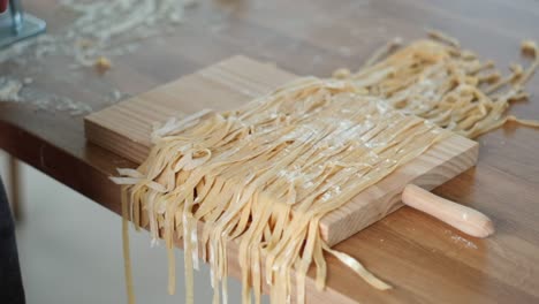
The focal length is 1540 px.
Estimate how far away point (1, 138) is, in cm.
158.3
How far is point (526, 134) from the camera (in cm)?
158.1
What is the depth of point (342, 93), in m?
1.556
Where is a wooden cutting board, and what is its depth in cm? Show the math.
Position in the image: (240, 91)
Edge pixels: (84, 119), (457, 174)
Apparent size = √((457 - 84)² + (174 - 119)²) = 377 px
Real size ≈ 37.0 cm
Distance from the camera = focal length × real size / apparent size = 1540 × 37.0 / 377 = 151.1 cm
